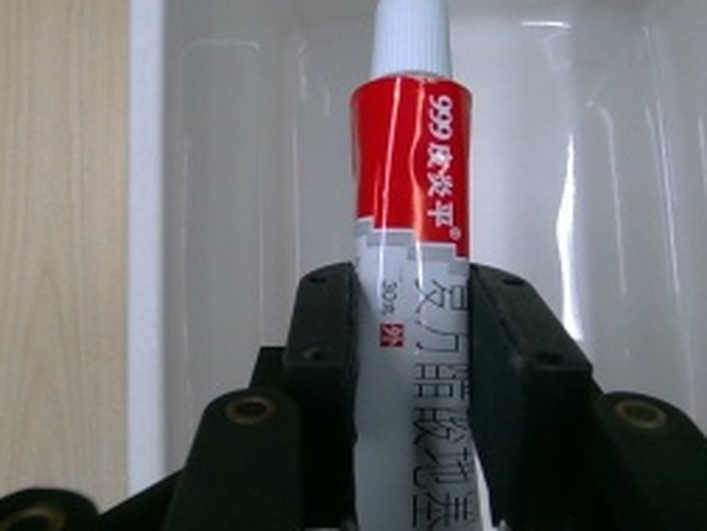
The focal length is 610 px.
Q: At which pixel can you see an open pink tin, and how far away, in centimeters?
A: Not in frame.
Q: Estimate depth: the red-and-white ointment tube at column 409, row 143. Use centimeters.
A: 10
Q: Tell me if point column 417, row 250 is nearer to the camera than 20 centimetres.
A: Yes.
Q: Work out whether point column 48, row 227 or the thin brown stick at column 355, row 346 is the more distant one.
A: No thin brown stick visible.
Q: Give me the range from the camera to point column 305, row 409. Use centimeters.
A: 8
